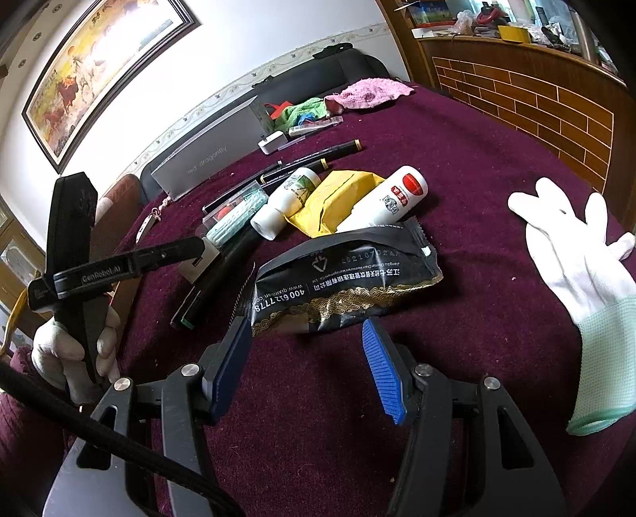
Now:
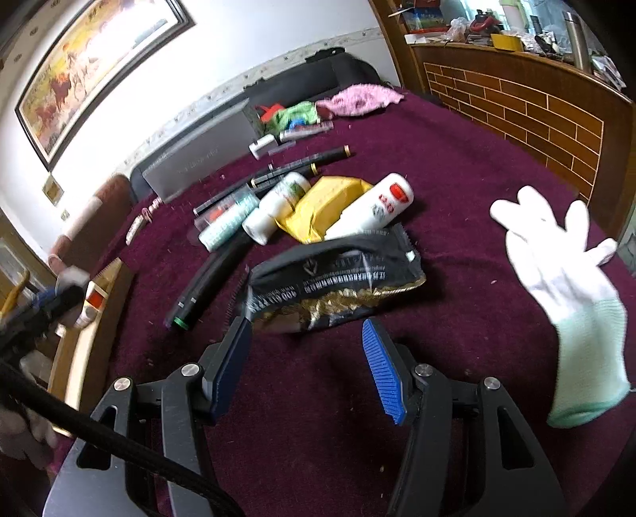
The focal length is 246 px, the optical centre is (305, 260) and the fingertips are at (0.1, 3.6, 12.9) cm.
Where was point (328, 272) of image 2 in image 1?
[339, 269]
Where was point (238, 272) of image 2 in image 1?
[246, 270]
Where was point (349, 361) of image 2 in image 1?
[356, 363]
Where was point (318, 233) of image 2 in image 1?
[328, 228]
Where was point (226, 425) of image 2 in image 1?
[234, 425]
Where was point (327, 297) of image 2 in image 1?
[337, 296]
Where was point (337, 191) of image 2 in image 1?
[347, 185]
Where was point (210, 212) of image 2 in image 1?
[218, 209]
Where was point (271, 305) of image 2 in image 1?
[277, 304]
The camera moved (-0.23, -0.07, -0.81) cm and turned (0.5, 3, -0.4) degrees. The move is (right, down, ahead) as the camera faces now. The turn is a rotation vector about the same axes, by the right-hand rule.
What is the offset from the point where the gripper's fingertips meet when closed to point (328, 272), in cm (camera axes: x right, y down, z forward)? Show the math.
In image 1: (339, 269)
Lens distortion: small
With the camera's turn undone = (339, 269) rotated by (-0.5, -3, 0.4) degrees = (326, 271)
Parallax in x = 326 - 328 = -2 px, too small to triangulate
Estimated depth ≈ 15.0 cm
Right of the camera = (x - centre x) · depth / focal length = (328 - 305) · 15.0 / 246 = 1.4 cm
Down from the camera = (y - centre y) · depth / focal length = (272 - 260) · 15.0 / 246 = 0.7 cm
Offset = (right, down, depth) - fingertips = (1.4, 0.7, 15.0) - (0.1, 3.6, 12.9) = (1.3, -2.9, 2.1) cm
Would the fingertips close on that exact spot? no
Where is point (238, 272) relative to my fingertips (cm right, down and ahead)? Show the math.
In image 1: (246, 270)
Lens distortion: small
With the camera's turn undone = (246, 270) rotated by (-0.5, -3, 0.4) degrees = (232, 272)
Parallax in x = 232 - 238 = -6 px, too small to triangulate
Estimated depth ≈ 23.6 cm
Right of the camera ≈ -6.6 cm
Down from the camera ≈ 1.1 cm
Offset = (right, down, depth) - fingertips = (-6.6, 1.1, 23.6) - (0.1, 3.6, 12.9) = (-6.7, -2.5, 10.7) cm
Would the fingertips close on that exact spot? no
